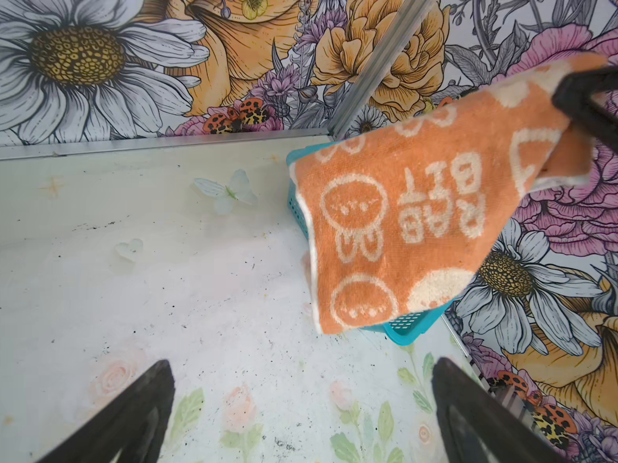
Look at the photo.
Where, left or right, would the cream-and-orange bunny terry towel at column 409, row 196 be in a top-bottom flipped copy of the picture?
right

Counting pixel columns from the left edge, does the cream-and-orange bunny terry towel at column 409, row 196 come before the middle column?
no

